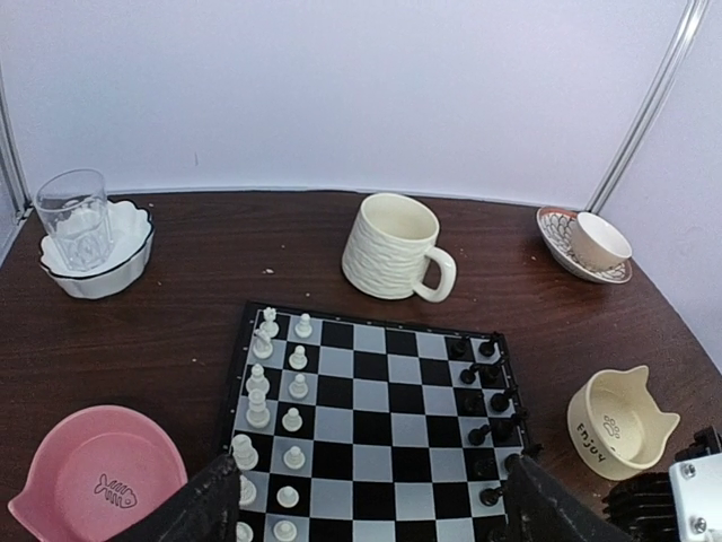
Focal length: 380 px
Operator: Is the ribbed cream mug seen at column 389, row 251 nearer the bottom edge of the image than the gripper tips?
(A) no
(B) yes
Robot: (A) no
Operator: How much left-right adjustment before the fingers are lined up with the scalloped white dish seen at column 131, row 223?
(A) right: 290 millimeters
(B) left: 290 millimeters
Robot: (B) left: 290 millimeters
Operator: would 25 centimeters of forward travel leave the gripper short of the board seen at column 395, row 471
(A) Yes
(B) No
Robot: (B) No
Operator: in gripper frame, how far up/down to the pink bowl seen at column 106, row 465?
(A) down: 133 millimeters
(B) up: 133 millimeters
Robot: (A) down: 133 millimeters
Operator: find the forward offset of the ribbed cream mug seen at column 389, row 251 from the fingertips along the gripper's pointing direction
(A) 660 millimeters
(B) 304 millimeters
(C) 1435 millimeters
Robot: (B) 304 millimeters
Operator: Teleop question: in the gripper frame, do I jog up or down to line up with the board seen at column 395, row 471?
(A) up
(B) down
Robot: (B) down
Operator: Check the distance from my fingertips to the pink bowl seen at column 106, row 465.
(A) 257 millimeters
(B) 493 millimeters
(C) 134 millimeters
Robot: (A) 257 millimeters
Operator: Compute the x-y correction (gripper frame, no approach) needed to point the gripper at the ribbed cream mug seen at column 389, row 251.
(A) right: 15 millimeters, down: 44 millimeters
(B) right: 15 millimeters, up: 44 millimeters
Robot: (A) right: 15 millimeters, down: 44 millimeters
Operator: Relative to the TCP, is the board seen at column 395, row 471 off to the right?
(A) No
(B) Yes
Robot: (B) Yes
